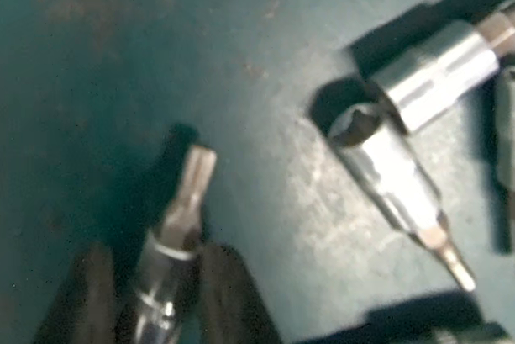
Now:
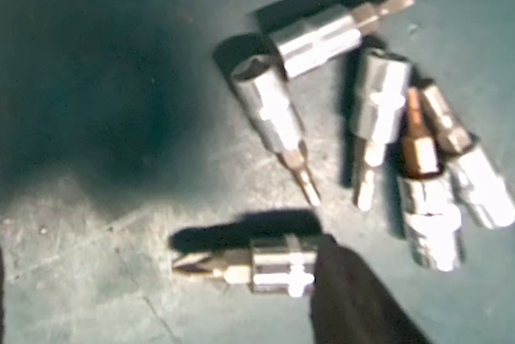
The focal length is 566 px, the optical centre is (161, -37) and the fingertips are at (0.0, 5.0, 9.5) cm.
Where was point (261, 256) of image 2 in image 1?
out of view
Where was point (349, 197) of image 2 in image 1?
[513, 268]
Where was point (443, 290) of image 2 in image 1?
out of view
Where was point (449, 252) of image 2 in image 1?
out of view
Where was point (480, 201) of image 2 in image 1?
out of view
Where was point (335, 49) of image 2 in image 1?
[465, 82]
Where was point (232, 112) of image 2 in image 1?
[338, 182]
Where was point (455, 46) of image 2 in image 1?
out of view
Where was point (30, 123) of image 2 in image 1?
[82, 238]
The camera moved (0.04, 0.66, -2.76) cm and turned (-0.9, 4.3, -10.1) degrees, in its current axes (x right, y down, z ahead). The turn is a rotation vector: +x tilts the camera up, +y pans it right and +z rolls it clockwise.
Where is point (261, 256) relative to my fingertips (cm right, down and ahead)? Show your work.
Match in image 1: out of view, so can't triangulate
Estimated depth: about 12.3 cm
Right of the camera: about 2.2 cm
Down from the camera: about 6.0 cm
Offset = (right, down, depth) - fingertips = (2.2, 6.0, 12.3) - (0.0, 5.0, 9.5) = (2.2, 1.0, 2.8) cm
Between the fingers? no
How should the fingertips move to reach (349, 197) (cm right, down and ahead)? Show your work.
Match in image 1: (513, 268)
Lens distortion: small
Without the rotation = (513, 268) rotated by (0.9, -4.3, 10.1) degrees = (400, 296)
Shift in y = 296 - 197 = 99 px
Pixels from centre = 296 - (-37) = 333 px
Depth = (focal length * move down - pixels from centre * move ahead) / shift = (566 * 0.66 - 333 * (-2.76)) / 99 = (373.56 - (-919.08)) / 99 = 1292.64 / 99 = 13.1 cm
Right of the camera: about 4.3 cm
Down from the camera: about 5.0 cm
Offset = (right, down, depth) - fingertips = (4.3, 5.0, 13.1) - (0.0, 5.0, 9.5) = (4.3, 0.0, 3.6) cm
Between the fingers? no
